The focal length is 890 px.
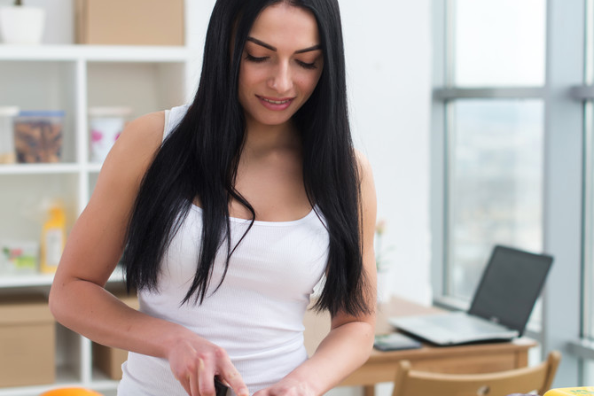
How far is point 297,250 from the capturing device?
147cm

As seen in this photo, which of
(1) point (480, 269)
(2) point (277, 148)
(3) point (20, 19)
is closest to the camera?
(2) point (277, 148)

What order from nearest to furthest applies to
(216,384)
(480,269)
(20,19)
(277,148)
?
(216,384) → (277,148) → (20,19) → (480,269)

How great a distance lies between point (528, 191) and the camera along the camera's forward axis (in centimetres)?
348

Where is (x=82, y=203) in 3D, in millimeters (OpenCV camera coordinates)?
(-746, 18, 3111)

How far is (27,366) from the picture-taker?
3096mm

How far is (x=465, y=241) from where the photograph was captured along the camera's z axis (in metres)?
3.91

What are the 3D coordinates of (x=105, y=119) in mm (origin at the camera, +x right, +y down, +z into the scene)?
(-678, -280, 3179)

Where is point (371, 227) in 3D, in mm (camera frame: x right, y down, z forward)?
(137, 54, 1639)

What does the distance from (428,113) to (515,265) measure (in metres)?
0.90

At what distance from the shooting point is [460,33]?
12.8 feet

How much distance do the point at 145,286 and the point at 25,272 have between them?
1.86 metres

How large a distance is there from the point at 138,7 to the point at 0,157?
71 cm

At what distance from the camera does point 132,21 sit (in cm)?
314

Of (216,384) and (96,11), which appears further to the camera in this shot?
(96,11)

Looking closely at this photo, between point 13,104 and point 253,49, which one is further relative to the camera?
point 13,104

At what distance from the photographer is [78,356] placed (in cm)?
323

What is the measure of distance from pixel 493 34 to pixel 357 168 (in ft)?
7.46

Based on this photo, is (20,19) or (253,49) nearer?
(253,49)

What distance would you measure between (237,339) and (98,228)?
11.5 inches

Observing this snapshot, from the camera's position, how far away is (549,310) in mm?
3235

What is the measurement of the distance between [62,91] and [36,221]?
50 cm

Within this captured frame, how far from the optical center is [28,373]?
3096 mm
